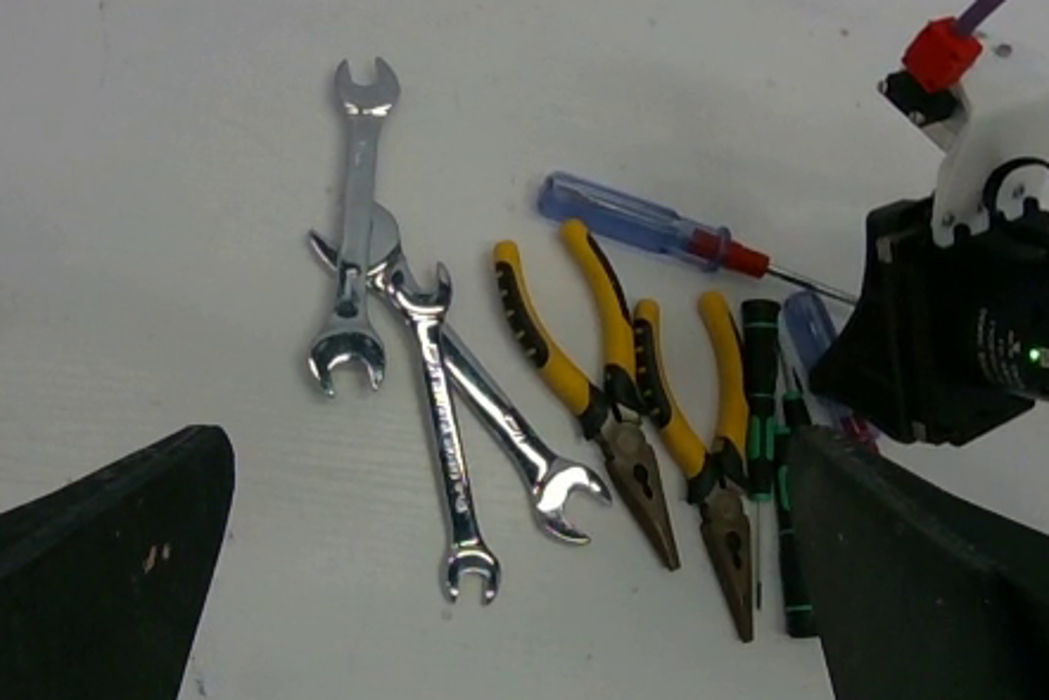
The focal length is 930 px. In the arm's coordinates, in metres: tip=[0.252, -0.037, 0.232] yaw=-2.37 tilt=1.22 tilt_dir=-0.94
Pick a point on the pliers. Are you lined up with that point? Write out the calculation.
Pliers: pixel (608, 406)
Spot straight below the gripper: (321, 558)
Gap right in the picture ≈ 0.120 m
Gap up in the picture ≈ 0.067 m
Picture right, in the arm's axes = (cos(yaw), sin(yaw)) = (cos(-2.37), sin(-2.37)) = (-0.717, -0.697)
Picture up, in the arm's axes = (-sin(yaw), cos(yaw)) = (0.697, -0.717)
Move = gap right · picture right + gap up · picture up = 0.120 · (-0.717, -0.697) + 0.067 · (0.697, -0.717) = (-0.039, -0.132) m
New position = tip + move = (0.252, -0.037) + (-0.039, -0.132) = (0.213, -0.169) m
Length of the move = √((-0.039)² + (-0.132)²) = 0.138 m
Lined up (within 0.02 m)? 0.138 ≥ 0.02, so no
